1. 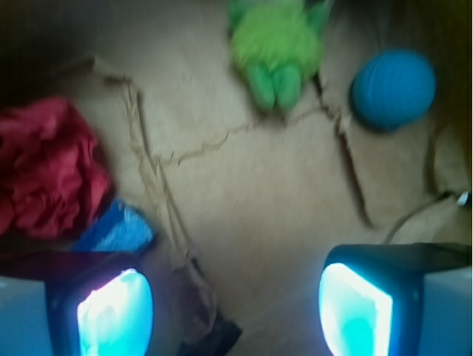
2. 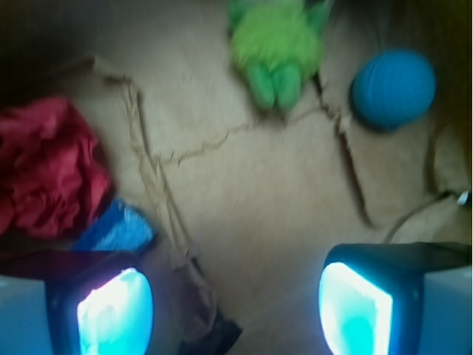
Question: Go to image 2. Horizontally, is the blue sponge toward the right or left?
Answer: left

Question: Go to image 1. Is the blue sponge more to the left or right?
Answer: left

